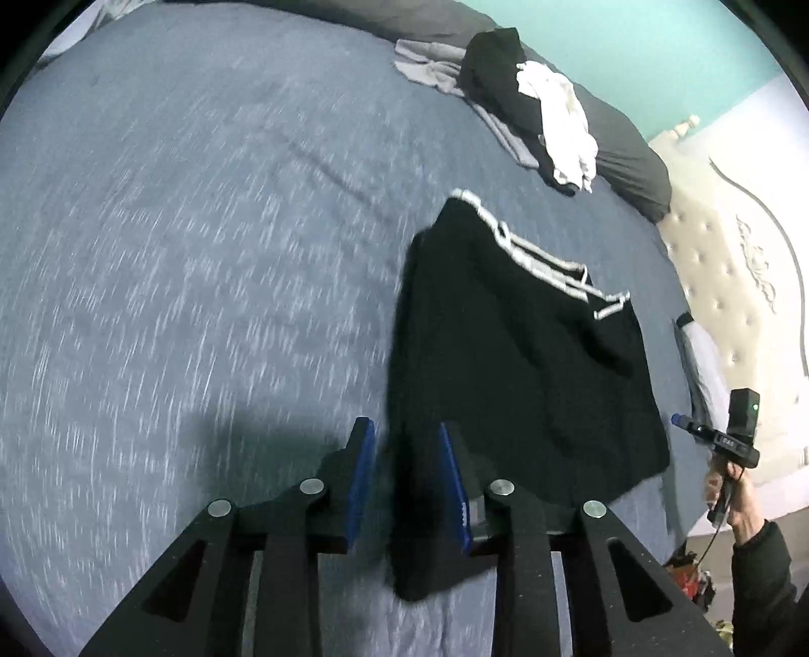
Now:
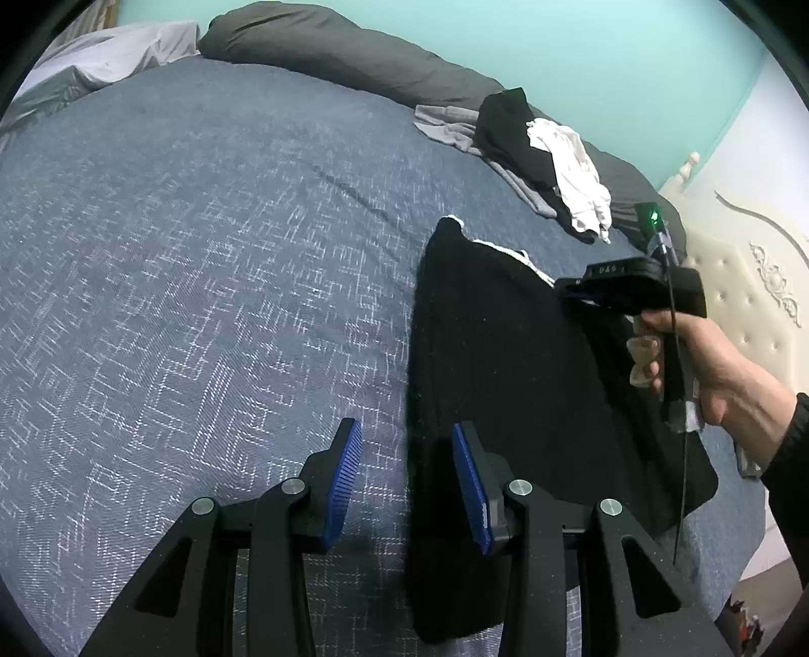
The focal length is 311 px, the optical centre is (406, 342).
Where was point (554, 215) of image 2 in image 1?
[536, 166]
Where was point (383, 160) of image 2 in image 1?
[358, 117]
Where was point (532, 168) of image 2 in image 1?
[518, 114]
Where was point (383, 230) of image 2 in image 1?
[359, 215]
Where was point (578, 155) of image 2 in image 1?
[569, 105]
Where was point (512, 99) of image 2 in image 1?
[505, 40]
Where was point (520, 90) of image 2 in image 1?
[513, 30]
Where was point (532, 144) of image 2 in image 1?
[521, 90]
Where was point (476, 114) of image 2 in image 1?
[462, 52]
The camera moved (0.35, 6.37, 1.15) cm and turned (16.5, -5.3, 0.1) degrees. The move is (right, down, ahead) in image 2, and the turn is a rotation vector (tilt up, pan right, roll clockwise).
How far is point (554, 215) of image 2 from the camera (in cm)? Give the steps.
In image 1: (536, 166)
Lens distortion: too large to triangulate
Depth by eye ≈ 53.8 cm
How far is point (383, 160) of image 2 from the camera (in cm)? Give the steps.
In image 1: (358, 117)
Lens distortion: too large to triangulate
Depth by eye ≈ 35.5 cm
